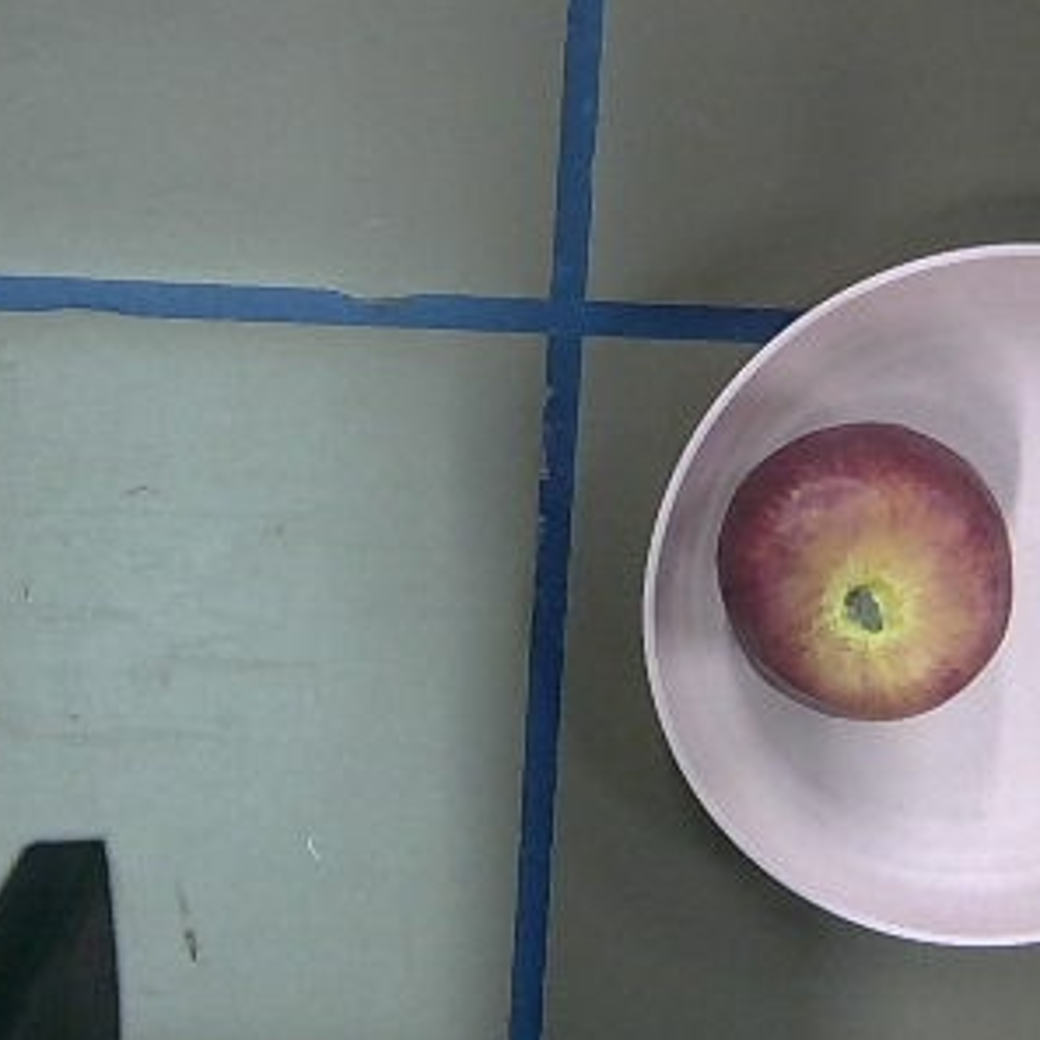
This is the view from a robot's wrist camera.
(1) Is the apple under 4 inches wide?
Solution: Yes.
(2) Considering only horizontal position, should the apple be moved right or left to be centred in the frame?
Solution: Left.
